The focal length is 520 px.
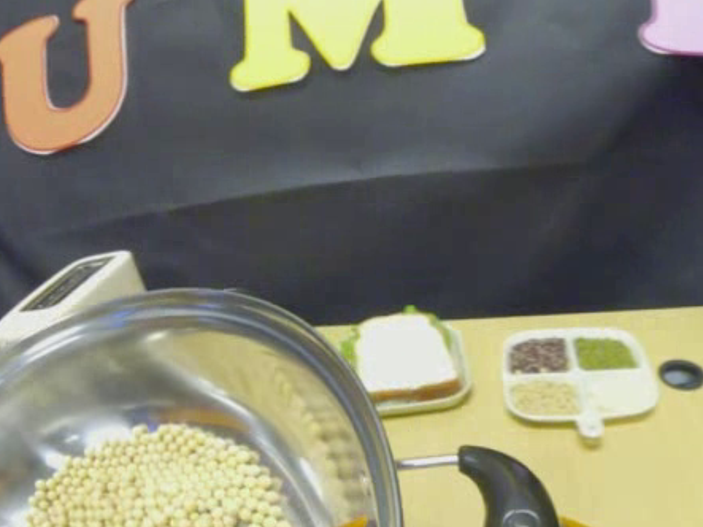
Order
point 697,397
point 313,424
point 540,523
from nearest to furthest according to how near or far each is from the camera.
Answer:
point 540,523, point 313,424, point 697,397

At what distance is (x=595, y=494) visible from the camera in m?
0.346

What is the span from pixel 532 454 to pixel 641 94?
1.862 ft

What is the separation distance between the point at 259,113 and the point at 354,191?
196mm

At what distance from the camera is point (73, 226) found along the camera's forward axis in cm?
80.5

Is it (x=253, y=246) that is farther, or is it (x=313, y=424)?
(x=253, y=246)

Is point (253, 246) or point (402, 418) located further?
point (253, 246)

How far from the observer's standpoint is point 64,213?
794 mm

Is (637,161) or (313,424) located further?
(637,161)

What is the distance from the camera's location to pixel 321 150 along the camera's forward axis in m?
0.730

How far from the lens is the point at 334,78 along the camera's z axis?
0.688 meters

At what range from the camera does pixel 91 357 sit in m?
0.251

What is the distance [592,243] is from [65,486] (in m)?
0.731

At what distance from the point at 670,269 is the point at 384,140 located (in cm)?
49.5

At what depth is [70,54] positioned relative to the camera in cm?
68.3

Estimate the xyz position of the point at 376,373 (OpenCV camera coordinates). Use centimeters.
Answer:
(2.5, 12.9, 51.8)

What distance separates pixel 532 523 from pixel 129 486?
20.7cm

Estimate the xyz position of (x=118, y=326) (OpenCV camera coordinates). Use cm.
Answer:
(-12.5, 3.3, 25.0)

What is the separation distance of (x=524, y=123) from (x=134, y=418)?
24.72 inches

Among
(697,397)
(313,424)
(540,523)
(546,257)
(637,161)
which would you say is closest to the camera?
(540,523)

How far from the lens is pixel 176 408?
0.250 m

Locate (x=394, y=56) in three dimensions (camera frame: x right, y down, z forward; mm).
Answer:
(46, -332, 665)

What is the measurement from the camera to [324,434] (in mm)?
189
